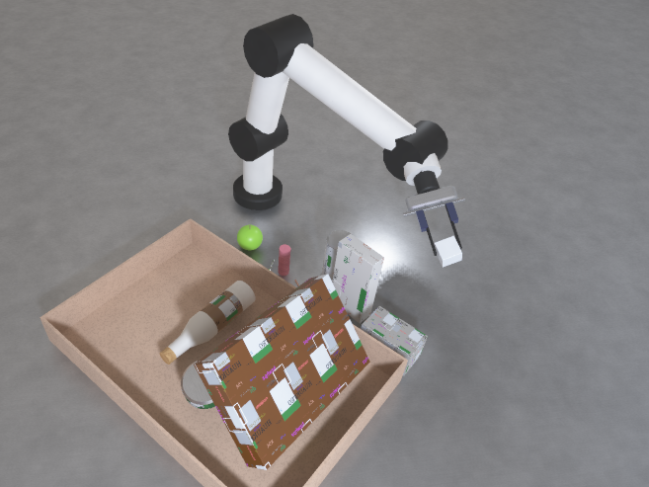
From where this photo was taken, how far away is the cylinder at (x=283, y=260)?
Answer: about 1.23 metres
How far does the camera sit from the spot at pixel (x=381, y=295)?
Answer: about 1.25 metres
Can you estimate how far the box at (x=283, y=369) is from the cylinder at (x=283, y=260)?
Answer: about 0.38 metres
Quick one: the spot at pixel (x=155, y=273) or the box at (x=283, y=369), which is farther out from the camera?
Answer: the spot at pixel (x=155, y=273)
